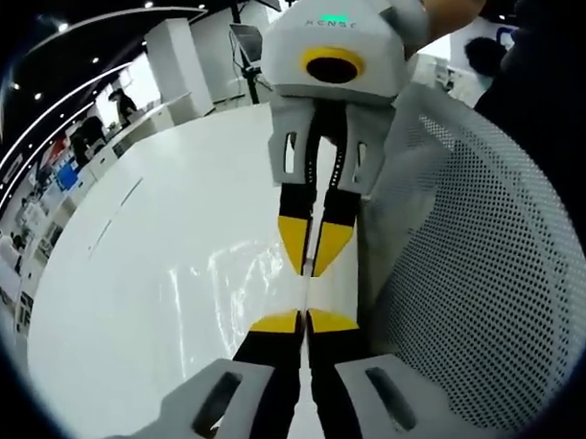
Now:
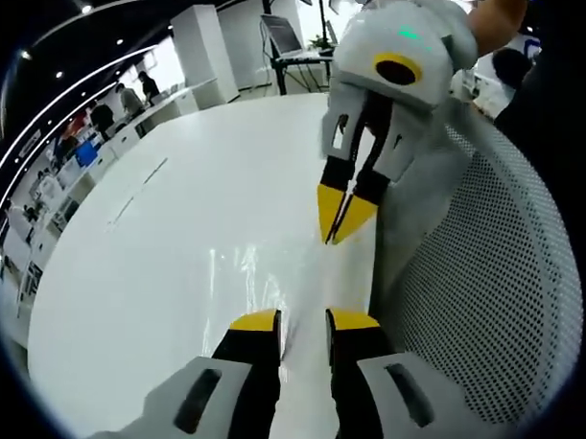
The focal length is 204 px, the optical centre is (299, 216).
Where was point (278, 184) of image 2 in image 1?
[249, 194]
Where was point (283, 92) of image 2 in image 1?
[255, 101]
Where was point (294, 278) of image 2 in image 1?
[269, 290]
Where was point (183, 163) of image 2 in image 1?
[157, 181]
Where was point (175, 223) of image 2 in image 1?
[150, 243]
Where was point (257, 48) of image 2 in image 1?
[228, 59]
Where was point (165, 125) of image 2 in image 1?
[140, 143]
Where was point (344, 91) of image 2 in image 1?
moved
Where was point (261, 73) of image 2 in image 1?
[233, 84]
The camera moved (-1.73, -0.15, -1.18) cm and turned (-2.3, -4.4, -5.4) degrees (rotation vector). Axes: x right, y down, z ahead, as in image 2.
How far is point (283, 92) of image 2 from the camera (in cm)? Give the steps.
Same point in image 1: (255, 101)
Lens distortion: too large to triangulate
Estimated depth ~ 91.9 cm
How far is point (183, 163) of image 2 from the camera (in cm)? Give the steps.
Same point in image 1: (157, 181)
Lens distortion: too large to triangulate
Estimated depth ~ 46.9 cm
